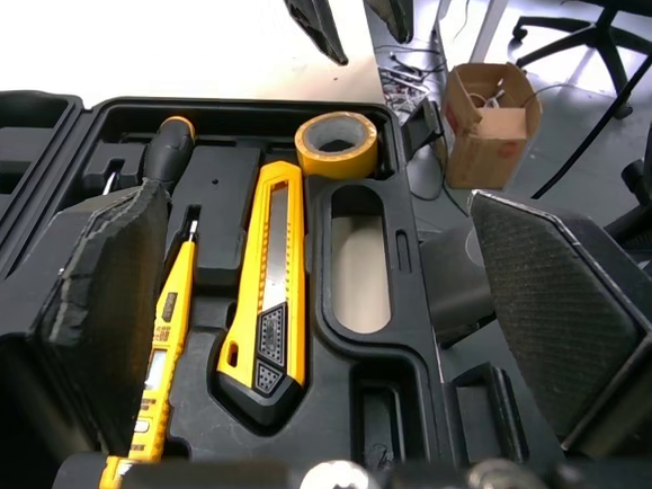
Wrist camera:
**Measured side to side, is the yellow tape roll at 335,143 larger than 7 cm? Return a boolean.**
false

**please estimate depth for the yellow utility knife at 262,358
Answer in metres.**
Roughly 0.180 m from the viewpoint.

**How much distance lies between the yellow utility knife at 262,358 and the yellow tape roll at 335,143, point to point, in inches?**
Approximately 5.3 in.

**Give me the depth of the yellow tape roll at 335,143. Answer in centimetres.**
I'd say 25.8 cm.

